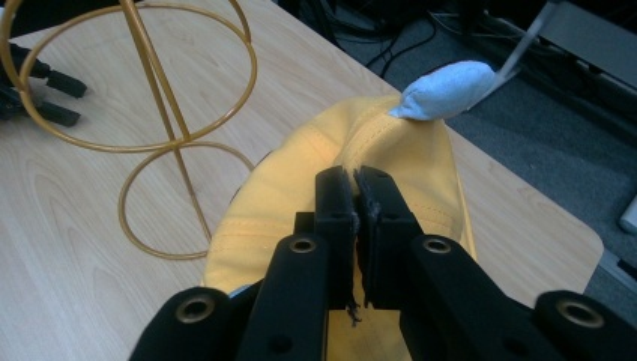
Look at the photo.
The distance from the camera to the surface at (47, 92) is 45.2 centimeters.
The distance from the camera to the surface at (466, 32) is 156.9 centimeters.
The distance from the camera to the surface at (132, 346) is 29.5 centimeters.
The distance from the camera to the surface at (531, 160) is 130.2 centimeters.
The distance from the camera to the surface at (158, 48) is 52.5 centimeters.
